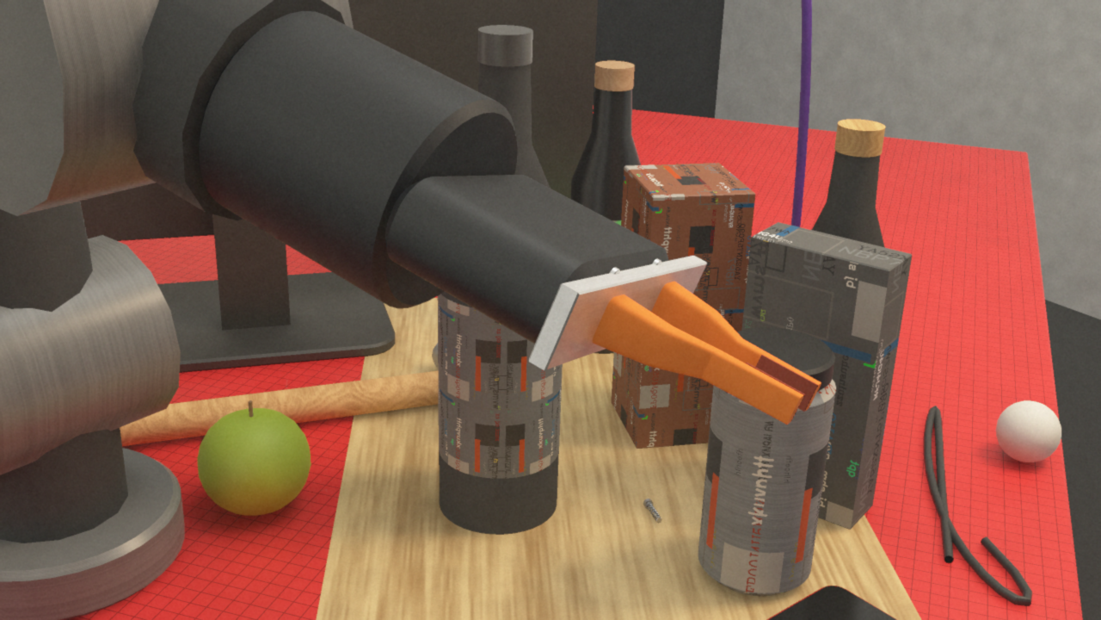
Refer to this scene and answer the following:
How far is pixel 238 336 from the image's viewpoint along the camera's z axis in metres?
0.976

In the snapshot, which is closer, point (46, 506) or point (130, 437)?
point (46, 506)

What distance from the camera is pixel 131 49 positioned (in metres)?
0.382

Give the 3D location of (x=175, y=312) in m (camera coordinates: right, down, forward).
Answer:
(-0.316, 0.002, 1.017)

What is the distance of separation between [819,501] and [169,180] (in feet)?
1.390

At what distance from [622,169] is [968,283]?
42.3cm

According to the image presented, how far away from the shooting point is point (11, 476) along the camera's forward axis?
2.115 ft

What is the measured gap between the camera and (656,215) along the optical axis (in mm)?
779

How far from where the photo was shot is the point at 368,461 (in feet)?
2.693

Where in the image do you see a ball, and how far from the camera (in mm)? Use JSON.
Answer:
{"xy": [1029, 431], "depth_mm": 824}

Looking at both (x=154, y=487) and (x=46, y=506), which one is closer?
(x=46, y=506)

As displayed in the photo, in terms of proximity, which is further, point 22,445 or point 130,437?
point 130,437

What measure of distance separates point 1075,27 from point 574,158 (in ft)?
8.080

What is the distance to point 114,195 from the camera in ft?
3.107

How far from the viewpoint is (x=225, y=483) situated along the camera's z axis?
0.724 meters

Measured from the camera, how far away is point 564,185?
3.434ft

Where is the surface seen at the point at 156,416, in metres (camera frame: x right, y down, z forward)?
(-0.268, 0.072, 0.822)

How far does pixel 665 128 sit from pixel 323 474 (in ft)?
3.251
